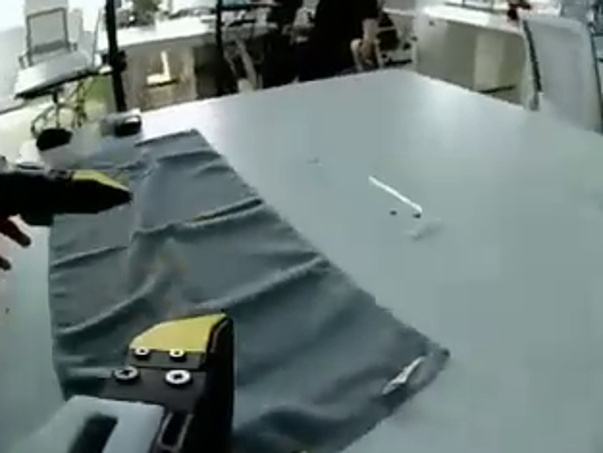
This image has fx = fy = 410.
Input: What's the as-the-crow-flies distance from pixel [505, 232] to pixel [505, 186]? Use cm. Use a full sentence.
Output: Taking depth into account, pixel [505, 232] and pixel [505, 186] are 13.6 cm apart.
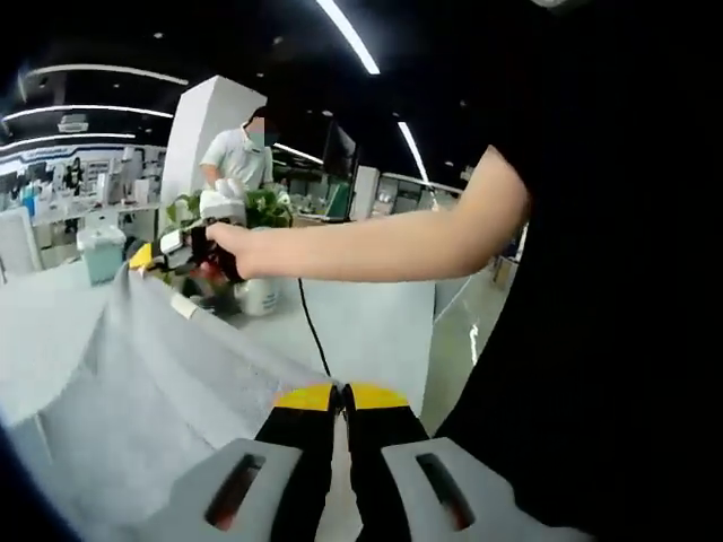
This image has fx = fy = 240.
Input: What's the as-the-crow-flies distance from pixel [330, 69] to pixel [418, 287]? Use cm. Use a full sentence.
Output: Taking depth into account, pixel [330, 69] and pixel [418, 287] are 281.4 cm apart.
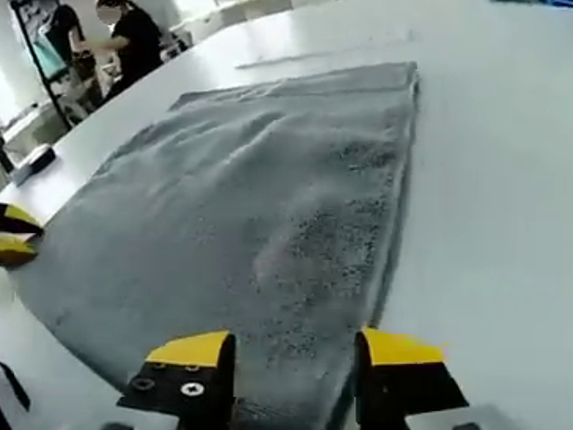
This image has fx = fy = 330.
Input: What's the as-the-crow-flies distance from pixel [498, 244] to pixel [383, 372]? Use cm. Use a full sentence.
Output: Taking depth into account, pixel [498, 244] and pixel [383, 372] are 10.3 cm apart.
